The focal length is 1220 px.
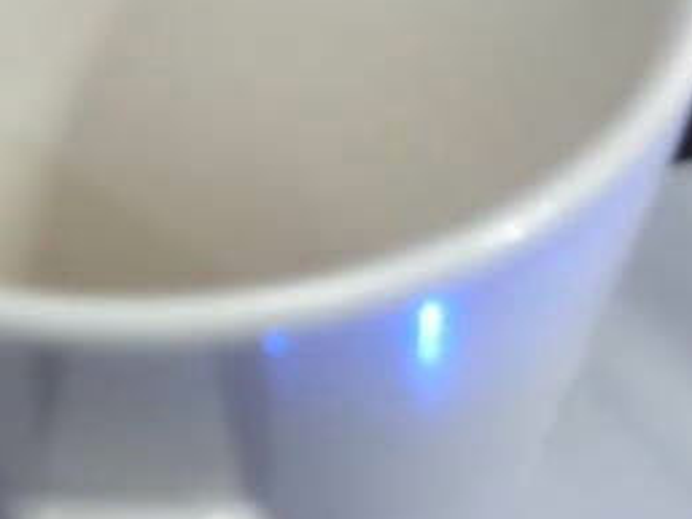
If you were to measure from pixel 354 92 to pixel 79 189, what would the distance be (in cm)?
3.9

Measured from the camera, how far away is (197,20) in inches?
5.71

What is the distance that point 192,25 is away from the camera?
0.14 metres

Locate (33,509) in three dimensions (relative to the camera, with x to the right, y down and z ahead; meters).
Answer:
(-0.021, 0.017, 0.084)

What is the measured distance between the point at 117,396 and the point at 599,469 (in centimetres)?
16.8

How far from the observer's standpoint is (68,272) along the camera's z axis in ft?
0.53

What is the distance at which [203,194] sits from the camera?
0.542 ft

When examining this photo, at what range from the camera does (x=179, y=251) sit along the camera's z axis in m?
0.17

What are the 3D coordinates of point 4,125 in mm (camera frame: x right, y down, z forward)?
(-41, -16, 143)

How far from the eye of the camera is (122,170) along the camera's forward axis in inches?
6.31

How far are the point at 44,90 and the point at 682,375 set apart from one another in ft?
0.49

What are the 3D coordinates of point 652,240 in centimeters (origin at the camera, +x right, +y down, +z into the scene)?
(6.5, -0.4, 26.5)

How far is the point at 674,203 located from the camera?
273 mm

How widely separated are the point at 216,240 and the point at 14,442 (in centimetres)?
9.1

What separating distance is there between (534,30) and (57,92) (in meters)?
0.06

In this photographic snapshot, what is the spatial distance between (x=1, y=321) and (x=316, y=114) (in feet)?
0.30

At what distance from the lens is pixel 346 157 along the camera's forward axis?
15.6 cm

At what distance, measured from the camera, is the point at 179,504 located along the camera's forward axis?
8.5 centimetres
